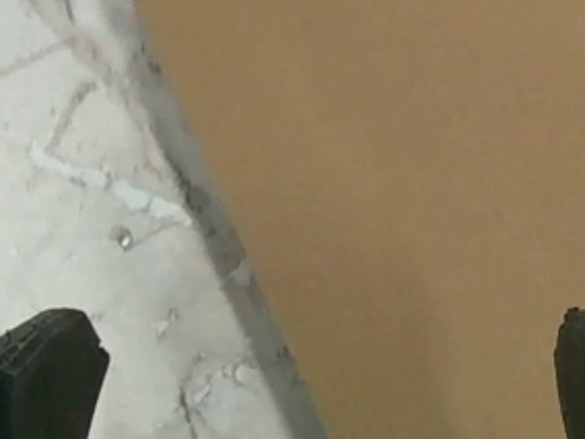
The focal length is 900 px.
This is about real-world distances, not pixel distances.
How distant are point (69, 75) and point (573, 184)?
0.528 ft

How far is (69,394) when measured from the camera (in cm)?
13.9

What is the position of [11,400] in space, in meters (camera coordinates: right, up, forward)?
(-0.035, -0.023, 0.115)

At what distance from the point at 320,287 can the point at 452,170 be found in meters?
0.043

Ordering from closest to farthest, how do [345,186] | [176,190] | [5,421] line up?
[5,421] < [345,186] < [176,190]

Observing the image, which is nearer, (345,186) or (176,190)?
(345,186)

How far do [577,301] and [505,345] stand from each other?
2.0cm

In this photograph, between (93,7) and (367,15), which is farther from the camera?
(93,7)

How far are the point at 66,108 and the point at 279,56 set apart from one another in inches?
3.52

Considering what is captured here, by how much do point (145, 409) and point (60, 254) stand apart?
0.053 metres

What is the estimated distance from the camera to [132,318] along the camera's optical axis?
26.6cm

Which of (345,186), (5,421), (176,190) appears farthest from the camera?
(176,190)

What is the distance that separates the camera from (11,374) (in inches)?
4.56

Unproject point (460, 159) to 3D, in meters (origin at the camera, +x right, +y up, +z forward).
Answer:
(0.041, 0.014, 0.215)

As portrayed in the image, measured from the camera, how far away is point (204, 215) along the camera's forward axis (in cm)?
27.5

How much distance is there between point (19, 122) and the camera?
282 millimetres

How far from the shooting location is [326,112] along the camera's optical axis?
0.220 m

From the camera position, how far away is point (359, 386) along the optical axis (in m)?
0.204

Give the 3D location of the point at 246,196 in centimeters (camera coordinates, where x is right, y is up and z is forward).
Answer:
(-1.1, 0.5, 21.6)

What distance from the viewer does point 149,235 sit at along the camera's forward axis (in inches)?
10.74

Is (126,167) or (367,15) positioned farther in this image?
(126,167)

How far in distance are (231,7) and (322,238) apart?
64 mm

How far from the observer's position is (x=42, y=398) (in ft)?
0.415
